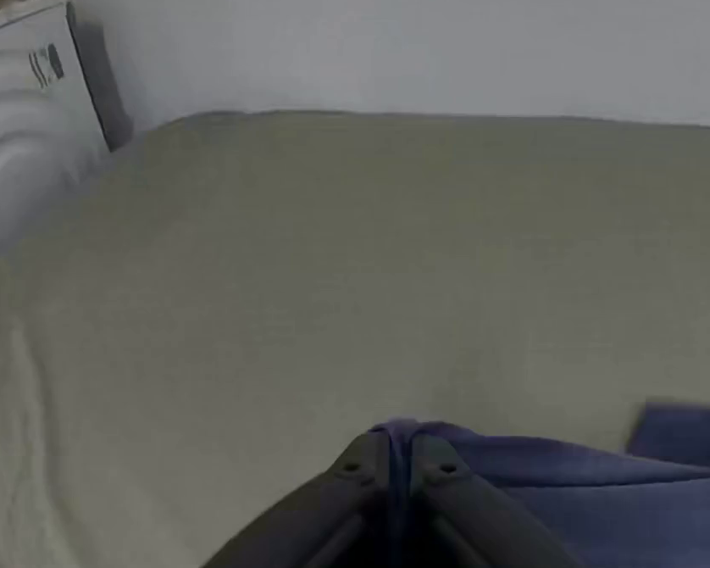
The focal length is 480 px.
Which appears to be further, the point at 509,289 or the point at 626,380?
the point at 509,289

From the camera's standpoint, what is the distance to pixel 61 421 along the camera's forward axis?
0.348m

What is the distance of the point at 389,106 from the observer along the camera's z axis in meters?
0.854

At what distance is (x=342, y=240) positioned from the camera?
0.495 meters

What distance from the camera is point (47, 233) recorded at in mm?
613

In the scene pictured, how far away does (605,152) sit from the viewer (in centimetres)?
58.6

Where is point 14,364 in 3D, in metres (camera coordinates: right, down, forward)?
(-0.343, 0.087, 0.407)

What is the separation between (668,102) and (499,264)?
560mm

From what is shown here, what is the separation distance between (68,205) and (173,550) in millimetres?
606

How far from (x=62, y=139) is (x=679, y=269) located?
1054 mm

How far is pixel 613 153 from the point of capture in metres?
0.583

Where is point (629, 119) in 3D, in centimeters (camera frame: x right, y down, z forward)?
(48.1, -28.6, 71.9)

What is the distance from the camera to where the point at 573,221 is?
1.530 ft

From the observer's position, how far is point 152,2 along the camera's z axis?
847 mm

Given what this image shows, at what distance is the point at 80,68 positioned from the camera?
855 millimetres

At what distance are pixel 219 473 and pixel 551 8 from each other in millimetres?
784

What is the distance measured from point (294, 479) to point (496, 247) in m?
0.286

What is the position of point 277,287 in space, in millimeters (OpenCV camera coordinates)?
(-72, 4, 446)

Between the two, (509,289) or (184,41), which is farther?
(184,41)

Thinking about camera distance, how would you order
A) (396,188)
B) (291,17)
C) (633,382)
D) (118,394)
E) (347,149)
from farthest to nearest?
1. (291,17)
2. (347,149)
3. (396,188)
4. (118,394)
5. (633,382)

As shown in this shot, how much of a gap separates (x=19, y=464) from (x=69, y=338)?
0.474ft

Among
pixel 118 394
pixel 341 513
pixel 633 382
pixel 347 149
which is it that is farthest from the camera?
pixel 347 149

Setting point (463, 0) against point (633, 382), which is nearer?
point (633, 382)
